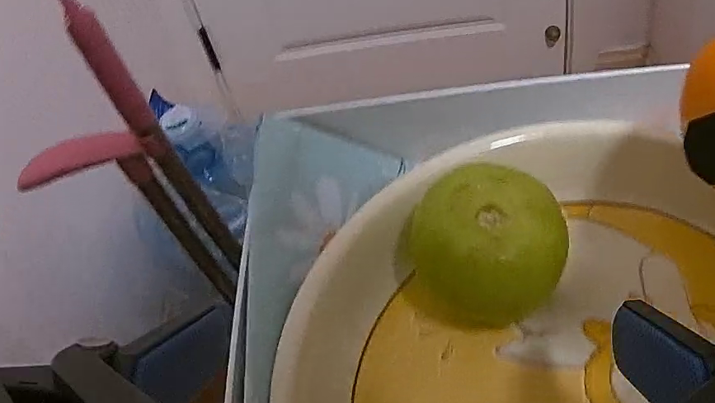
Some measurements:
Measured across, the green citrus fruit at (488,232) comes to 53 mm.
The direct distance between the green citrus fruit at (488,232) and the cream ceramic dish at (378,392) works out to 68 mm.
